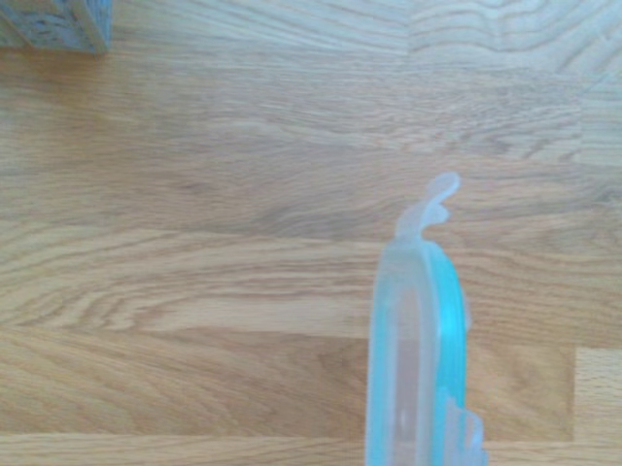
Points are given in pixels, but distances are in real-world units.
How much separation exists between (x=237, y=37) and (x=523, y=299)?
0.674 ft

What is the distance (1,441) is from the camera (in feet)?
0.916

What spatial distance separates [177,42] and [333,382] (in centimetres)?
19.1

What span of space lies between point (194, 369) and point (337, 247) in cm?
9.5

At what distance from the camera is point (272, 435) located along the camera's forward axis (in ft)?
0.972

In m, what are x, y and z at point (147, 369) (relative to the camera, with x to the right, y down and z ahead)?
(-0.085, 0.066, 0.290)

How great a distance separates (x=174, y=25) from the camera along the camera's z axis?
11.72 inches

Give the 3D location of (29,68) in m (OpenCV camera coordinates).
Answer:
(-0.141, -0.082, 0.287)

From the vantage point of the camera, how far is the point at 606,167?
1.073 ft

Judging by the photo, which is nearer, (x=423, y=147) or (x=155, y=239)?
(x=155, y=239)

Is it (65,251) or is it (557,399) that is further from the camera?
(557,399)

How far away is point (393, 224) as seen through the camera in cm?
30.9

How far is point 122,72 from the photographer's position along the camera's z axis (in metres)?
0.293

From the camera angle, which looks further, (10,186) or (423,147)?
(423,147)

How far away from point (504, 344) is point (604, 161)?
117 millimetres

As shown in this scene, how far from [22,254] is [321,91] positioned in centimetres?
16.9

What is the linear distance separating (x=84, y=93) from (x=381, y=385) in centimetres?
21.0

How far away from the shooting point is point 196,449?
29.1cm

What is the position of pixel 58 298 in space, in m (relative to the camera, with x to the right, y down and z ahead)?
(-0.126, 0.030, 0.285)

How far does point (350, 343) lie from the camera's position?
303 millimetres

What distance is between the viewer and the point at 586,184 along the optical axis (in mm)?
325
